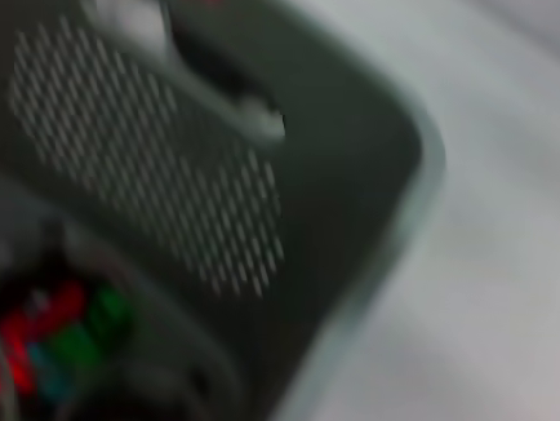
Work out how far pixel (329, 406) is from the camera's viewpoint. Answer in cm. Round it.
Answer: ~44 centimeters
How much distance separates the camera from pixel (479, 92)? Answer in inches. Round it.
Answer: ~28 inches
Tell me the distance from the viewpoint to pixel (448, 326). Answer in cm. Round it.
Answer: ~51 centimeters
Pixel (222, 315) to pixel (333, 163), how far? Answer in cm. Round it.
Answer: ~12 centimeters
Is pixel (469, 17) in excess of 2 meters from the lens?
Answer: nope
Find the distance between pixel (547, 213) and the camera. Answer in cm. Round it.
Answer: ~63 centimeters
